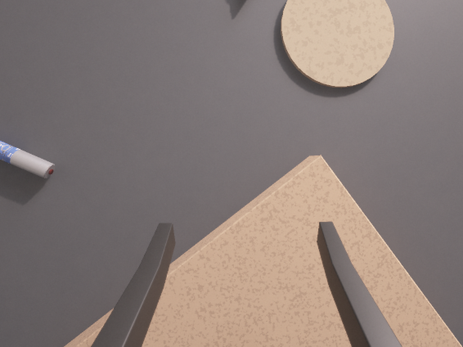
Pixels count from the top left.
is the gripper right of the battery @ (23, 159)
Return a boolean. True
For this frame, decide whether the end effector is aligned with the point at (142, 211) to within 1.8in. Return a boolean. False
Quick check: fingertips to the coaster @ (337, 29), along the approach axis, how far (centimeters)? 12.4cm.
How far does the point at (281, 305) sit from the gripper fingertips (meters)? 0.069m.
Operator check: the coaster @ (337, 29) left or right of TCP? Right.
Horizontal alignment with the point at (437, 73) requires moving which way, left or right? Right.
